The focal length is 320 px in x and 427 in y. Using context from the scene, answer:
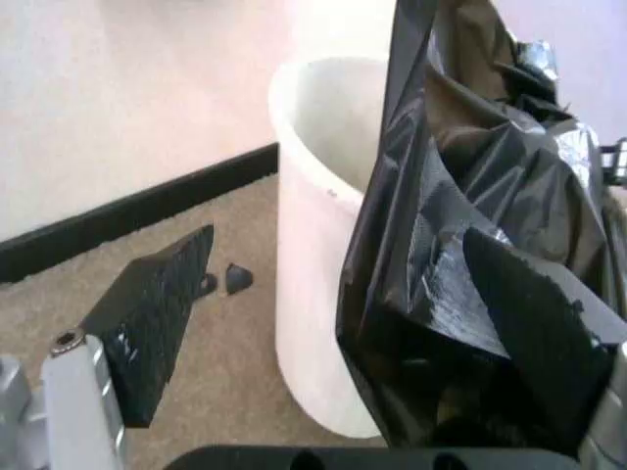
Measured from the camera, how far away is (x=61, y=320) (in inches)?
16.06

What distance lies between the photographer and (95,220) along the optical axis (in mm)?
465

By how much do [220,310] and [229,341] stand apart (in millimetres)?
41

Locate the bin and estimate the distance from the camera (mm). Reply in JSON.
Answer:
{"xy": [313, 255], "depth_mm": 260}

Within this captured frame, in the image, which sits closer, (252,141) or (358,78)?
(358,78)

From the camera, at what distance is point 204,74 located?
0.484m

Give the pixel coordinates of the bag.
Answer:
[460,195]

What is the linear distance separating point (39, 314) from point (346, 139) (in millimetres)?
432

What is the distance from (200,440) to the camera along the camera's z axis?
358mm

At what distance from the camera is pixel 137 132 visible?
1.497ft

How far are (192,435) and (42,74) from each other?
35.1 cm

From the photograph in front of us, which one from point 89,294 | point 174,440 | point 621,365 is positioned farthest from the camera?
point 89,294

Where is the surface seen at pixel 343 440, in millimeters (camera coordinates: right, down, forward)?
(38, 180, 373)

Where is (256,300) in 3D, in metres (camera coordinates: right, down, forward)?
(-0.083, 0.071, 0.479)

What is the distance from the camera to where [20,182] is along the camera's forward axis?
385 mm

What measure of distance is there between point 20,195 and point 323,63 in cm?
39.4

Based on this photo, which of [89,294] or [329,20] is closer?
[89,294]

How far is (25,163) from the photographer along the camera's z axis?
1.247ft

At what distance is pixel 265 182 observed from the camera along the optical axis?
647 mm
